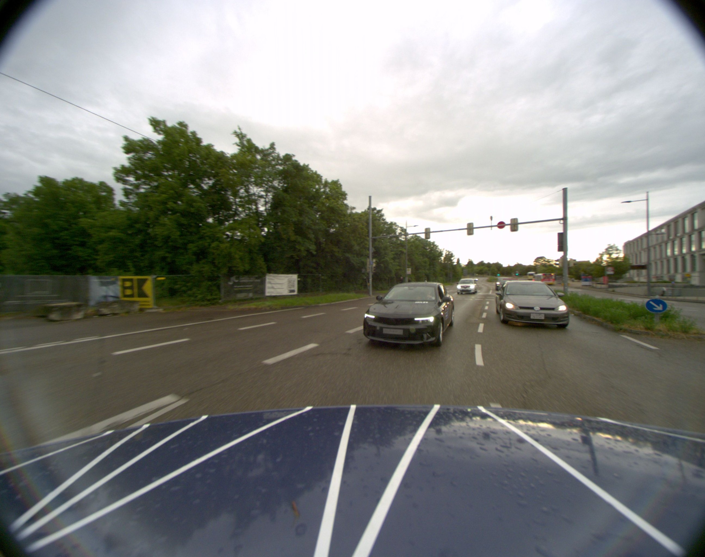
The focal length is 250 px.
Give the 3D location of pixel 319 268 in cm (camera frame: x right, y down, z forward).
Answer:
(-348, -131, 2497)

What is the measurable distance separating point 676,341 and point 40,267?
134ft

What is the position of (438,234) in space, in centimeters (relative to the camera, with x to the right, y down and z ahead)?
(729, -402, 2146)

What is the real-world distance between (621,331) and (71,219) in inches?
1559

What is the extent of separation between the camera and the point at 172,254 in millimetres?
14654

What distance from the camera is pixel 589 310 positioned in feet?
31.6

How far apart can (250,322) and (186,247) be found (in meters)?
9.32

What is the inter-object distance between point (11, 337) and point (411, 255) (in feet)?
174

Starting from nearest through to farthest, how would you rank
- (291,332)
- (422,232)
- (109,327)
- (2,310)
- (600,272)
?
(291,332) → (109,327) → (2,310) → (422,232) → (600,272)

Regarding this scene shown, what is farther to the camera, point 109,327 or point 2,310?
point 2,310

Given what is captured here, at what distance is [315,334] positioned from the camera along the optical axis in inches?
305

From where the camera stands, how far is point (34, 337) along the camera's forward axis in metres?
8.05

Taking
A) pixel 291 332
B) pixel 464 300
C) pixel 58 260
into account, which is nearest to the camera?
pixel 291 332

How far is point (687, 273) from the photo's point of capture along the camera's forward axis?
4885cm

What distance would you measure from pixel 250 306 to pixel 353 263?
1383 centimetres

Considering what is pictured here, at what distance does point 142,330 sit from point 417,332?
971cm

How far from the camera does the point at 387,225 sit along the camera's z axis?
46160 mm

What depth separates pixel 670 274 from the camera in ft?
183

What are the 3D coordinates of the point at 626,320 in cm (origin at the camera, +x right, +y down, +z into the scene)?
(826, 119, 751)

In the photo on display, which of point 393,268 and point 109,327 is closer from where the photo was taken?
point 109,327

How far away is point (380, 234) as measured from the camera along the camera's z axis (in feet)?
115

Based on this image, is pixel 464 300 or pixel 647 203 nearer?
pixel 464 300

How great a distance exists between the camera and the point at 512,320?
8261 millimetres
